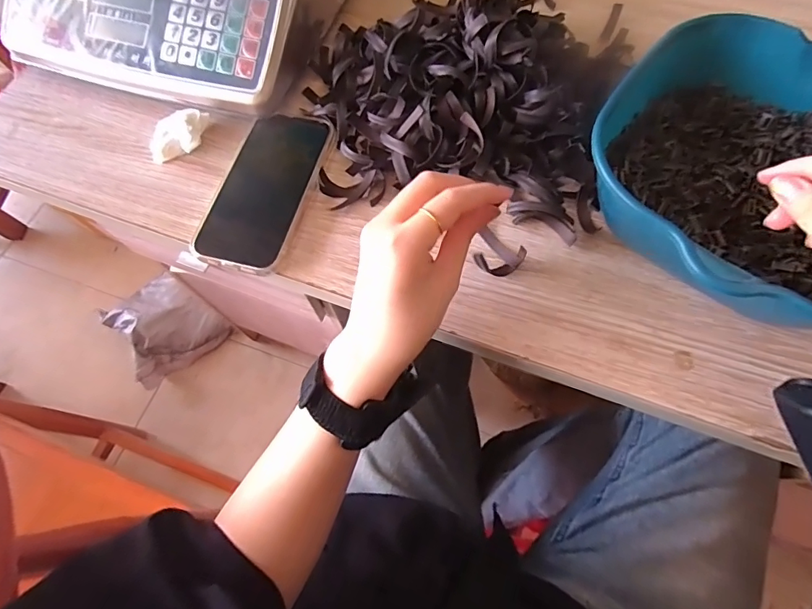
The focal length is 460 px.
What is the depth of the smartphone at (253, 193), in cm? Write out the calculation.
Edges: (302, 117), (227, 267)
Physical size across the view ~ 14.0 cm
Size in the image = sqrt((302 - 227)**2 + (267 - 117)**2) = 168 px
Depth = focal length * physical size / size in the image = 460 * 14.0 / 168 = 38.3 cm
